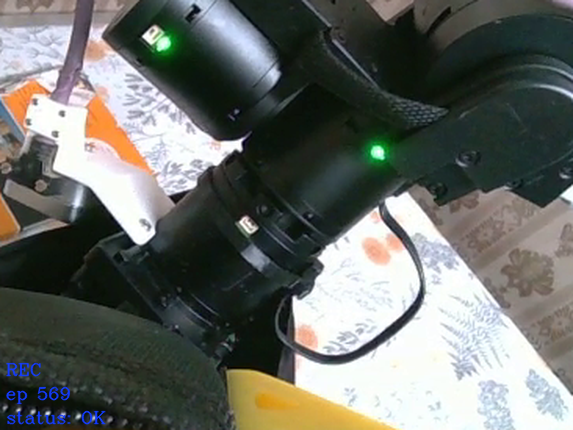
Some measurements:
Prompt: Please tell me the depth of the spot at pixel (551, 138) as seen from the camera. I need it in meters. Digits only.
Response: 0.184

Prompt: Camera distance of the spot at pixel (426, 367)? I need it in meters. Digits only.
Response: 0.669

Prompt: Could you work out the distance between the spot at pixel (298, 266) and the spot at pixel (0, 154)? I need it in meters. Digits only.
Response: 0.385

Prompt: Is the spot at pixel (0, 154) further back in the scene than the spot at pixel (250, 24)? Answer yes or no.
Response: Yes

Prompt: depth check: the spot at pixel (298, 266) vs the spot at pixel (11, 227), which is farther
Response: spot at pixel (11, 227)

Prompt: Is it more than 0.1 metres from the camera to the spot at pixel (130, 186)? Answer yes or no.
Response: Yes

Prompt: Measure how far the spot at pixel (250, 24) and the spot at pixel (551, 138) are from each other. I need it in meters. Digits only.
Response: 0.097

